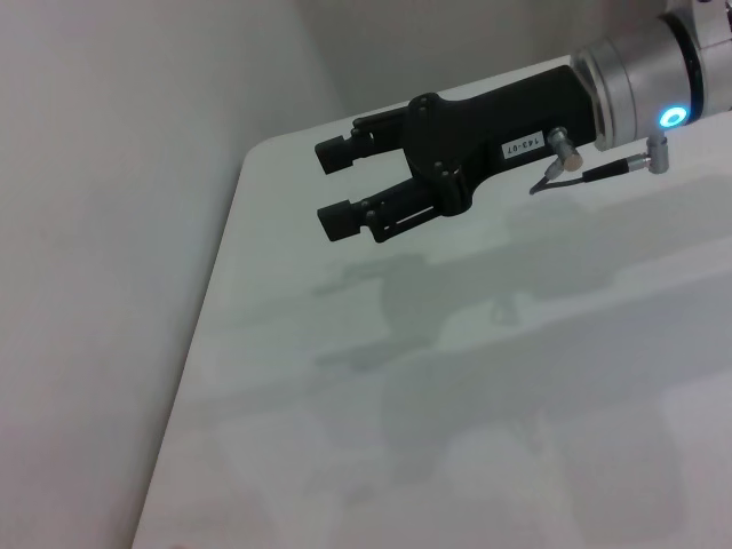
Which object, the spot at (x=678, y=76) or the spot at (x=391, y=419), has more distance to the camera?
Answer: The spot at (x=391, y=419).
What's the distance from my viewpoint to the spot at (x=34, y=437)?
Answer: 37.1 cm.
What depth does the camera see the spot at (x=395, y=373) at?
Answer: 44.1 cm.
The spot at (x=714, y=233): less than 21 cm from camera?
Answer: Nope.
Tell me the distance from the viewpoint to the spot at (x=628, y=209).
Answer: 47.5 cm.
